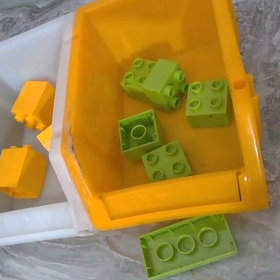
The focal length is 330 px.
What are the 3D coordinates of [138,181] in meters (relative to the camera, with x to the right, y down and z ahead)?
(-0.002, 0.034, 0.269)

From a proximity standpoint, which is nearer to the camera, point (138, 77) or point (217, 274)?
point (217, 274)

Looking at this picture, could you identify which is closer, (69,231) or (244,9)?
(69,231)

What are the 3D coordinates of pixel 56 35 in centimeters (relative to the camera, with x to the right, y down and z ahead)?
(-7.5, -9.2, 29.7)

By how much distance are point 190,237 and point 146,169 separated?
0.060m

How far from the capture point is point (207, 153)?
0.850 ft

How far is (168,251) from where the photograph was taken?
0.748ft

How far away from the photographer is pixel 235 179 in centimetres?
19.9

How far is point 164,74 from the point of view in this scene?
27.2cm

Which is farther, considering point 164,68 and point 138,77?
point 138,77

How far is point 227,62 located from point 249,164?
2.42 inches

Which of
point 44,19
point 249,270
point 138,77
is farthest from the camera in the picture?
point 44,19

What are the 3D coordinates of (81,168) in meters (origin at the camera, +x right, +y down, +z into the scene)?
(-0.039, 0.019, 0.218)

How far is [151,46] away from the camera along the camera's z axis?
0.311 meters

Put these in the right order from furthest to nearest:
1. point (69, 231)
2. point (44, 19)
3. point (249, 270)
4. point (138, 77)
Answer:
point (44, 19), point (138, 77), point (69, 231), point (249, 270)

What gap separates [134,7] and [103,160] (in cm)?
12.8

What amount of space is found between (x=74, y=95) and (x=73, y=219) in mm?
89

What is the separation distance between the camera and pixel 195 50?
12.26 inches

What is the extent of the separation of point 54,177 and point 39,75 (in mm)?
108

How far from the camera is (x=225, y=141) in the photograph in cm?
25.8

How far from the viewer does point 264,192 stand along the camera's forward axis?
194 mm

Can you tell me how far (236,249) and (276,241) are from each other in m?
0.028

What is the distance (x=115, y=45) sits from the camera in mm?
309
